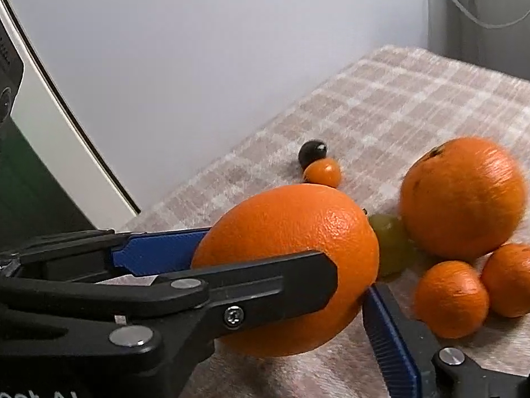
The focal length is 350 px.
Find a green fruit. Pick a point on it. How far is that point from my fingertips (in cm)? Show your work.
Where the fingertips would meet: at (279, 294), depth ≈ 12.9 cm
Green fruit: at (397, 252), depth ≈ 17.6 cm
Forward = object depth − fingertip depth = 17.6 − 12.9 = 4.7 cm
Right of the fingertips ≈ 6.4 cm
Down from the fingertips ≈ -0.7 cm
Straight-line distance = √(forward² + right² + down²) = √(4.7² + 6.4² + (-0.7)²) = 8.0 cm
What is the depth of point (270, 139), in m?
0.32
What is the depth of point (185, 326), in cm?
6.3
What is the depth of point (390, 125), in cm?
27.8
